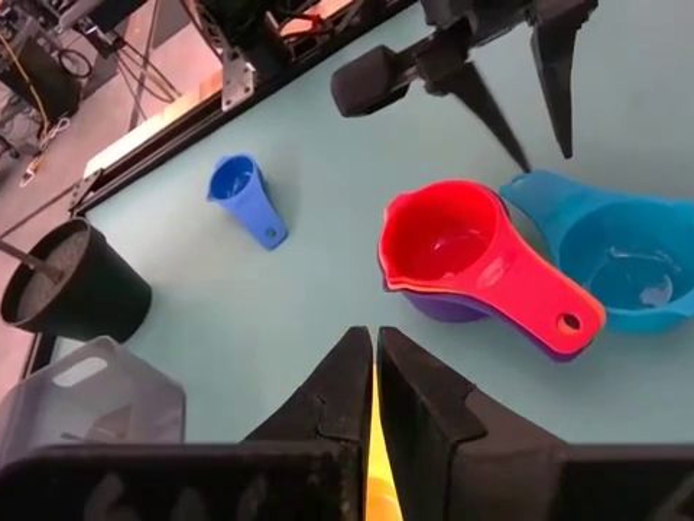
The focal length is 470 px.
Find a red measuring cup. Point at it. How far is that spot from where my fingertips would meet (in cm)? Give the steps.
Where the fingertips would meet: at (374, 347), depth ≈ 11.0 cm
Red measuring cup: at (453, 251), depth ≈ 31.3 cm
Ahead = object depth - fingertip depth = 31.3 - 11.0 = 20.3 cm
Right of the fingertips ≈ 7.1 cm
Down from the fingertips ≈ -2.9 cm
Straight-line distance = √(ahead² + right² + down²) = √(20.3² + 7.1² + (-2.9)²) = 21.7 cm
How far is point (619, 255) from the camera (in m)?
0.271
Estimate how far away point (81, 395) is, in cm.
40.6
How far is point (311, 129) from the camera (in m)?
0.512
